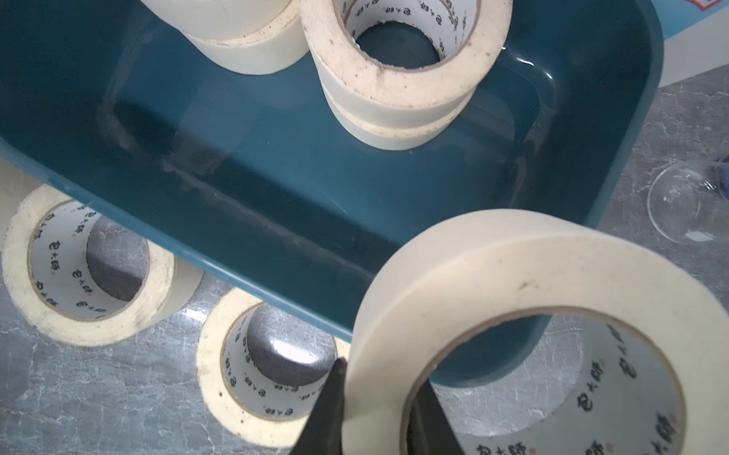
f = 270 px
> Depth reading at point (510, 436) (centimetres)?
11.7 cm
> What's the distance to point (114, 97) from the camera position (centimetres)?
21.5 cm
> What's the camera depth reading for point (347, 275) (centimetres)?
21.9 cm
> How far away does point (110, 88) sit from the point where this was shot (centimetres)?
21.2 cm
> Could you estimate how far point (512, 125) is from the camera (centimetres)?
21.8 cm
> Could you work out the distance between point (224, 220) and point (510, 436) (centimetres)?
21.2 cm
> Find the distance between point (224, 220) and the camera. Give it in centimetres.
20.6 cm
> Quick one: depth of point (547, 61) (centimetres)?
19.9 cm
